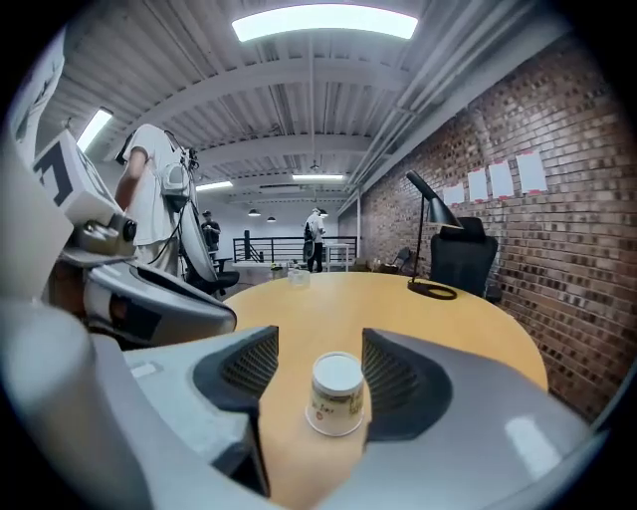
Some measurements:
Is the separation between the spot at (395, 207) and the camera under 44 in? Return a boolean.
false
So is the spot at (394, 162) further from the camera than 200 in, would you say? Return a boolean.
false
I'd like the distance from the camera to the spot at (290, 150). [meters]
2.559 m
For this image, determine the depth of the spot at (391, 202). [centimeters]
289.1 cm
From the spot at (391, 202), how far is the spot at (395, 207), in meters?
0.218 m
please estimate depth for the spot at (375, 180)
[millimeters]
3654 mm
